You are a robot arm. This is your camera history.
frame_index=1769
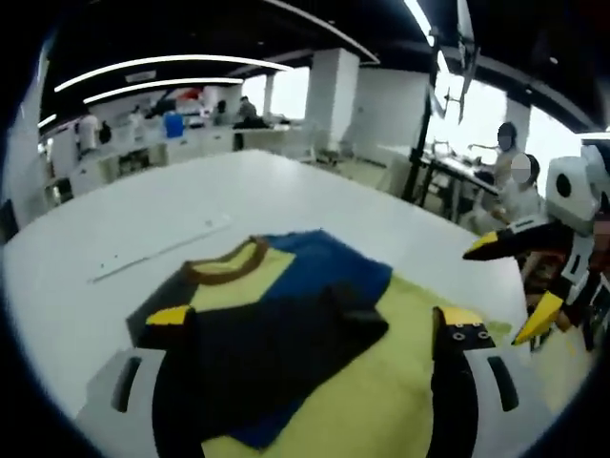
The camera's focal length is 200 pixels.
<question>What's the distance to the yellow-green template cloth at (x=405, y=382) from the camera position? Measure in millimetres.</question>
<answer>137mm</answer>
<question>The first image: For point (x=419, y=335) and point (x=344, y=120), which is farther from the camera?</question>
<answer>Point (x=344, y=120)</answer>
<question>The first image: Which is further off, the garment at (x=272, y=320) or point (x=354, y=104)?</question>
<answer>Point (x=354, y=104)</answer>
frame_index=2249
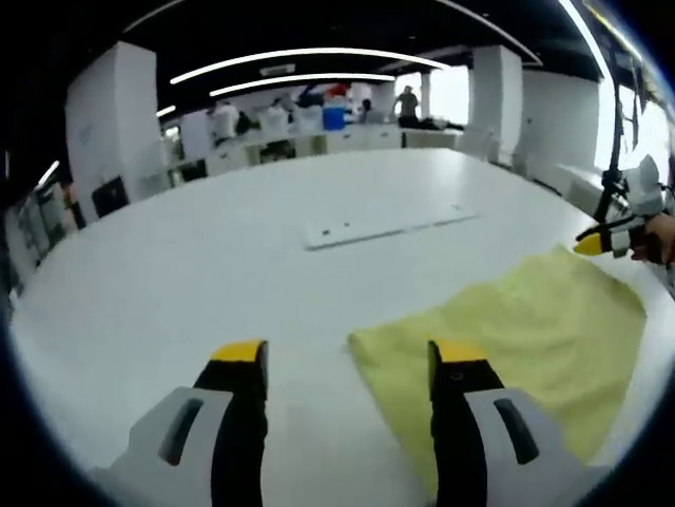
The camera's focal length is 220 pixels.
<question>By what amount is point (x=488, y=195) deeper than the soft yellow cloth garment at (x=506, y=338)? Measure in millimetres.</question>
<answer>273mm</answer>
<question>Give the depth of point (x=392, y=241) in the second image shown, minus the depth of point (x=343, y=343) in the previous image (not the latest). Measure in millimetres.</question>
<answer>97mm</answer>
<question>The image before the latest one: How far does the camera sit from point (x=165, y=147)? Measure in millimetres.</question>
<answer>1543mm</answer>
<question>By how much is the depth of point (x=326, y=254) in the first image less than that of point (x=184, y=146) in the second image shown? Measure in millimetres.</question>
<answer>1202mm</answer>
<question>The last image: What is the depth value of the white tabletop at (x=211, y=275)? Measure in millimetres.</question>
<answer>230mm</answer>
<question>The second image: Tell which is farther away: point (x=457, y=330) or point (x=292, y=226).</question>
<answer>Point (x=292, y=226)</answer>
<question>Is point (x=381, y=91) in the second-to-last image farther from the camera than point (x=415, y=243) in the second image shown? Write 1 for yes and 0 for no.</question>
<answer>1</answer>
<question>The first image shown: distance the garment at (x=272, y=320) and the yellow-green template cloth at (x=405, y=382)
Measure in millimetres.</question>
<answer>153mm</answer>
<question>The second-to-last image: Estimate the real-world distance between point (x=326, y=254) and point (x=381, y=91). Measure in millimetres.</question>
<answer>4975mm</answer>
